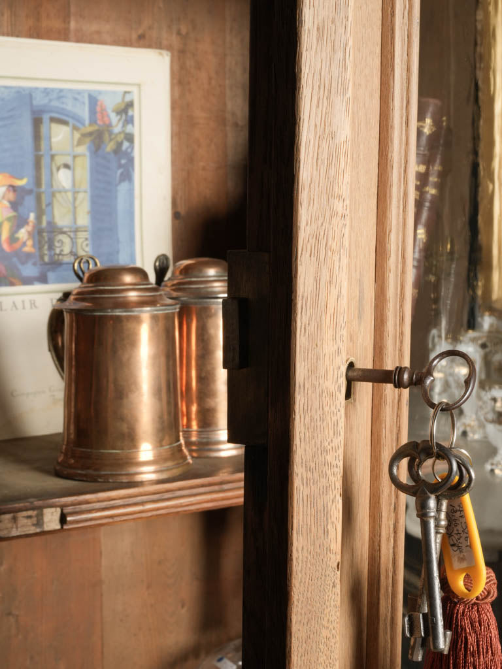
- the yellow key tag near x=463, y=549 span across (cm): 2
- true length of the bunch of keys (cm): 13
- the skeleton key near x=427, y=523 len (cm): 10
